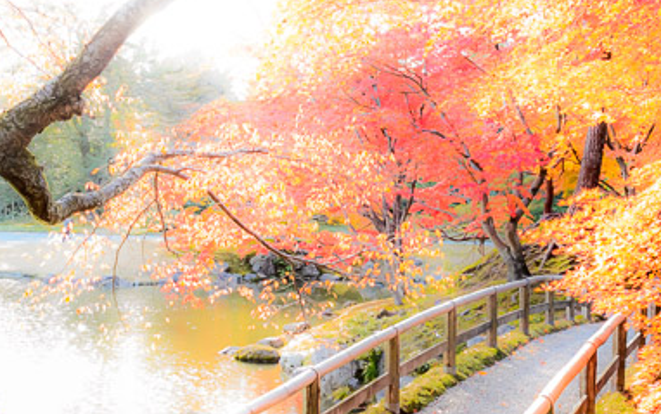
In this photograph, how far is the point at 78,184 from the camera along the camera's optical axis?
27827 millimetres

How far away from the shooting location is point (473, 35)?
10881 mm

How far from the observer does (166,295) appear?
66.5 ft

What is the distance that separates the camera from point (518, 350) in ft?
30.9

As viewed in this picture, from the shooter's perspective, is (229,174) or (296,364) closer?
(229,174)

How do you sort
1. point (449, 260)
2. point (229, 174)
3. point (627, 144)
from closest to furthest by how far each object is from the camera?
point (229, 174) < point (627, 144) < point (449, 260)

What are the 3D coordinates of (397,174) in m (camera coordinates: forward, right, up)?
(12.14, 1.22, 0.59)

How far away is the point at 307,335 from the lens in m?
11.1

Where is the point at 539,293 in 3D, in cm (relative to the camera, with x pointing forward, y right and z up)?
(1265, 399, -165)

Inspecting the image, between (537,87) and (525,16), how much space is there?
1.00m

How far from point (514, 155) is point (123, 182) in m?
8.12

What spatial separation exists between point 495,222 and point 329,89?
440 cm

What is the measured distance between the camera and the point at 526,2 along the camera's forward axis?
655 cm

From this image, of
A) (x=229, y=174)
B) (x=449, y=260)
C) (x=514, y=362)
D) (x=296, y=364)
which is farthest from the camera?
(x=449, y=260)

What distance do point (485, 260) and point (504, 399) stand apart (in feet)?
32.0

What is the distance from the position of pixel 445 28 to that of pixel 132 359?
10593 millimetres

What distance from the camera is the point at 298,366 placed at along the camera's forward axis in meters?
10.4

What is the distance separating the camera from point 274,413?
38.5ft

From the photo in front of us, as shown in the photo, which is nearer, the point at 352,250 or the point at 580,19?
the point at 580,19

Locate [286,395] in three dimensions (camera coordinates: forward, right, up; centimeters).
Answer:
(474, -30, -133)

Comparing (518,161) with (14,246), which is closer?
(518,161)

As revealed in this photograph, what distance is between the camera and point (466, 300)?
7.87 meters

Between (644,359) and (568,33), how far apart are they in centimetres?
430
